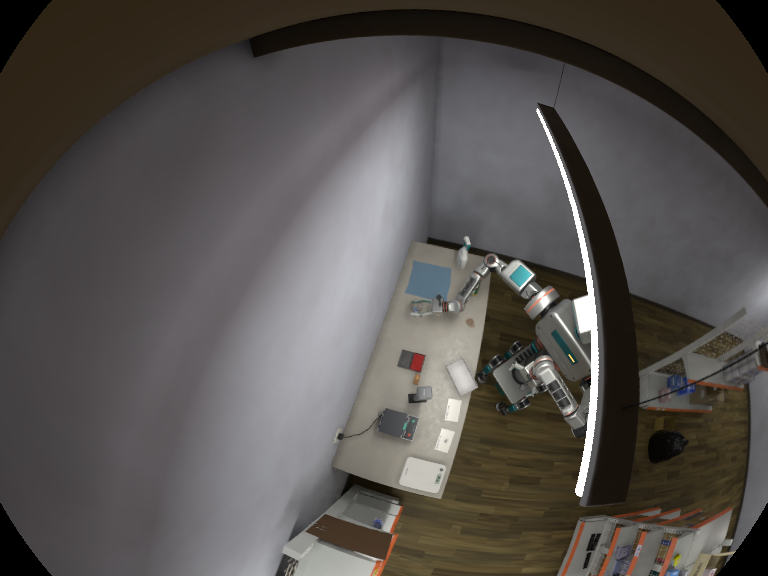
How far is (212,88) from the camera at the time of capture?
0.721 feet

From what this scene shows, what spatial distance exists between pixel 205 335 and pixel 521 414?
2.549 m

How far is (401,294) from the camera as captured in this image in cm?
175.5

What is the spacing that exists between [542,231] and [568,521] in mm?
2997

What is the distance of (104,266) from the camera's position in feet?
0.536

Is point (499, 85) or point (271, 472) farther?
point (499, 85)

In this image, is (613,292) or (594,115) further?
(594,115)

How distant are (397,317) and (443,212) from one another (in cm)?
153.1

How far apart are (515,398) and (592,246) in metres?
1.655

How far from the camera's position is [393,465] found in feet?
3.941

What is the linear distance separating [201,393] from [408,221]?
1.554 m

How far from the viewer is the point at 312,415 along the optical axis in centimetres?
83.4

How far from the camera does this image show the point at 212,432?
36.3 centimetres

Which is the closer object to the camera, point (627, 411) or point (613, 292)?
point (627, 411)

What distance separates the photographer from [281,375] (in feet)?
1.932

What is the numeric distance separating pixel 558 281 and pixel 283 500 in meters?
3.330

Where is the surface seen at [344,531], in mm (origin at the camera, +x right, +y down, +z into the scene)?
(-183, 1130, 853)

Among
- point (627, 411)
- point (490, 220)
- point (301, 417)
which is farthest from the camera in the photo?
point (490, 220)

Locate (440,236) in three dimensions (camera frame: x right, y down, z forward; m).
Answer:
(0.663, -0.604, 3.022)

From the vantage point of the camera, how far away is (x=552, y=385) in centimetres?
83.9

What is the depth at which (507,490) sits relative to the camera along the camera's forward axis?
65.99 inches

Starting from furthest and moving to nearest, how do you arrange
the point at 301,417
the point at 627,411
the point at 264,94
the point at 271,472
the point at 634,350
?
1. the point at 301,417
2. the point at 271,472
3. the point at 264,94
4. the point at 634,350
5. the point at 627,411

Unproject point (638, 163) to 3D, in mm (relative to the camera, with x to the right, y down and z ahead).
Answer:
(2143, -1048, 1309)
